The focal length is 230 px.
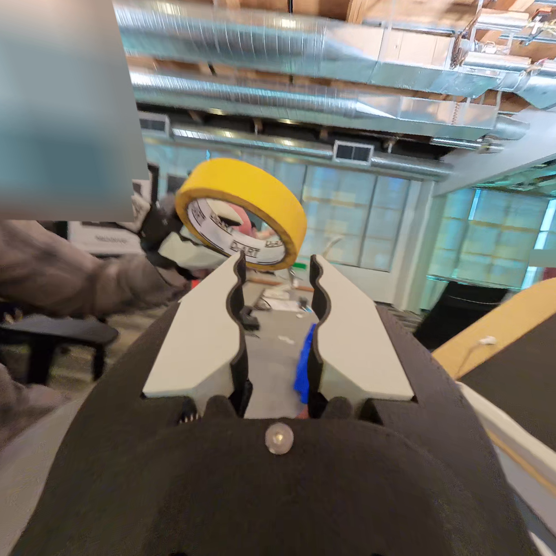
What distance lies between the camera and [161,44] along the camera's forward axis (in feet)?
7.743

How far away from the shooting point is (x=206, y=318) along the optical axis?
85mm

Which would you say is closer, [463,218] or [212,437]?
[212,437]

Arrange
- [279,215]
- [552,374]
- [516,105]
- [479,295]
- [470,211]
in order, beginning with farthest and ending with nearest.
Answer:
[470,211], [516,105], [479,295], [552,374], [279,215]

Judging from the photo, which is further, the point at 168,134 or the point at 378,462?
the point at 168,134

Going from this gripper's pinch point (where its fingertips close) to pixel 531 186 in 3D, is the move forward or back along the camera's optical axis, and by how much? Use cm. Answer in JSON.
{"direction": "forward", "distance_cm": 393.0}

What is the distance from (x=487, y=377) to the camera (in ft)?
0.836

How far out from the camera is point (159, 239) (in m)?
0.256

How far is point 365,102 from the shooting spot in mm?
2833

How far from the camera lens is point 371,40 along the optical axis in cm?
214.5

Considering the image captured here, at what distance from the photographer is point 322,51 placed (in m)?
2.189

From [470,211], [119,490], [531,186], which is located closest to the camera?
[119,490]

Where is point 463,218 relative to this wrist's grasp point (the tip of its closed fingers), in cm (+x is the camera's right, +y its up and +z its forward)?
(379.6, 121.1, 463.0)

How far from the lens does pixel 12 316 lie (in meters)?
1.217

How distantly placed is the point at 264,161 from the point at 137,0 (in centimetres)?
289.6

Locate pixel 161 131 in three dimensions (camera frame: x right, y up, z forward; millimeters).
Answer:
(-2141, 2700, 4286)

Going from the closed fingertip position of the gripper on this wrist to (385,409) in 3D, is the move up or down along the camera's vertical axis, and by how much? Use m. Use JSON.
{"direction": "down", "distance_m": 0.048}

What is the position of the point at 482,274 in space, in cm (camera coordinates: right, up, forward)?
(427.1, 8.2, 487.7)

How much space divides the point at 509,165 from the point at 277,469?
14.902 feet

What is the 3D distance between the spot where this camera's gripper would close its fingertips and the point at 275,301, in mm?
1286

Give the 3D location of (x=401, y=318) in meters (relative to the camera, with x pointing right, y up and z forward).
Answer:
(2.293, -0.757, 4.340)

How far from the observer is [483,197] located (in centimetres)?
469.8

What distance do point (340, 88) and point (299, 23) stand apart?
0.917 metres

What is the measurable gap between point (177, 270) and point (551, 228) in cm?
705.0

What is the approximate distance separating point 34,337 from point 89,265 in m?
0.245

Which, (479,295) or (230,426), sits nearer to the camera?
(230,426)

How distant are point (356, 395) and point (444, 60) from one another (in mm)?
3298
